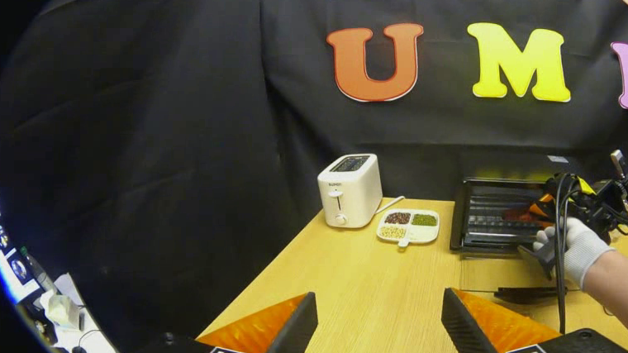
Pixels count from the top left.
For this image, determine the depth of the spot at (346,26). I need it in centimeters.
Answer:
72.0 cm
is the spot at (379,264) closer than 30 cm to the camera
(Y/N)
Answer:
N
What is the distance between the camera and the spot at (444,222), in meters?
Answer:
0.583 m
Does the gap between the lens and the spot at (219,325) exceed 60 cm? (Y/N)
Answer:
N
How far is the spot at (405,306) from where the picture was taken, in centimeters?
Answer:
36.9 cm
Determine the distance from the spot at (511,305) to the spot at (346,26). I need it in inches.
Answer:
36.7 in
